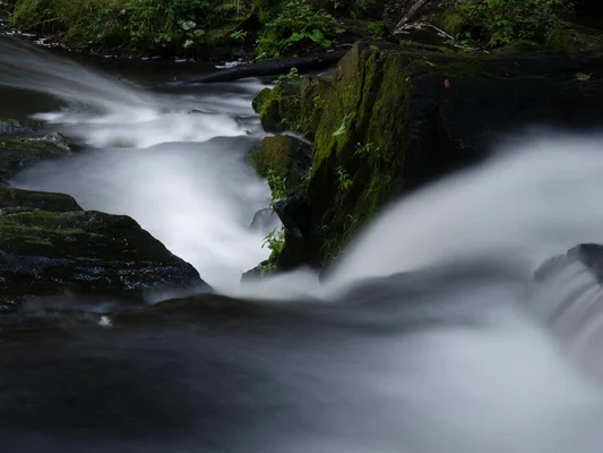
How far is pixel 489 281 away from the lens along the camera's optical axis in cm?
403

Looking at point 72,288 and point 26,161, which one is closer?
point 72,288

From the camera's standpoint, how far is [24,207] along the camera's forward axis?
5006 millimetres

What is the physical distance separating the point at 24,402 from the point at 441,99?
3.13 meters

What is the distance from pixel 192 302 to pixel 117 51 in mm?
11470

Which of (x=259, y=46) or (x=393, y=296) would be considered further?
(x=259, y=46)

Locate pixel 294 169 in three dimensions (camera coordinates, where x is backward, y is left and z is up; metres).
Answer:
(-6.56, 0.07, 0.55)

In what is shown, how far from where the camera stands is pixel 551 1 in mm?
9861

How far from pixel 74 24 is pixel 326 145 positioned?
11.4 m

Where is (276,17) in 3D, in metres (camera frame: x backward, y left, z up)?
(-13.90, 0.51, 4.27)

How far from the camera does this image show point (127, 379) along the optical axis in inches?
120

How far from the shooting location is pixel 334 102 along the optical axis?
5.67 metres

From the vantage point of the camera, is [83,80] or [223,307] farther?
[83,80]

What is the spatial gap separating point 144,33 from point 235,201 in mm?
8119

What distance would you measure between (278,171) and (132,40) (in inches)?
339

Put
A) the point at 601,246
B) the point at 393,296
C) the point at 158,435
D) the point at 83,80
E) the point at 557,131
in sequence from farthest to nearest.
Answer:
the point at 83,80
the point at 557,131
the point at 393,296
the point at 601,246
the point at 158,435

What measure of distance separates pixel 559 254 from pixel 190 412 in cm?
223

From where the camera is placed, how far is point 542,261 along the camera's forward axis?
12.9ft

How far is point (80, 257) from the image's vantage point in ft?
14.0

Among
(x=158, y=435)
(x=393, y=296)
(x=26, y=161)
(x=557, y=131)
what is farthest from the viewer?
(x=26, y=161)

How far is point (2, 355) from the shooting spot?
10.3 feet

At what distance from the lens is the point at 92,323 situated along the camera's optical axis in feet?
11.7

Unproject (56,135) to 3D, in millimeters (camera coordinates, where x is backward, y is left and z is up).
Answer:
(-8060, 2899, 1075)
